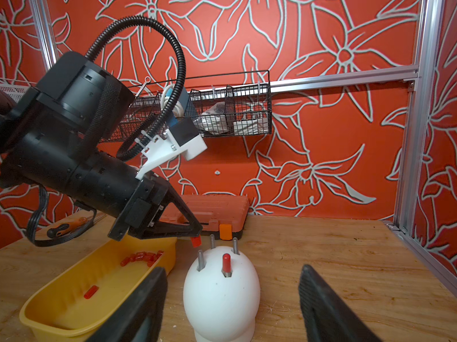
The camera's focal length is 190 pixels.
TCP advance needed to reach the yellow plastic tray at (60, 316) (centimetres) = 12.9
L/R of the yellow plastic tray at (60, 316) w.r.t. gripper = left
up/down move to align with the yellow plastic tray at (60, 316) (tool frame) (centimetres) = down 28.9
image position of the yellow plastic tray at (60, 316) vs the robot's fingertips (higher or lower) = lower
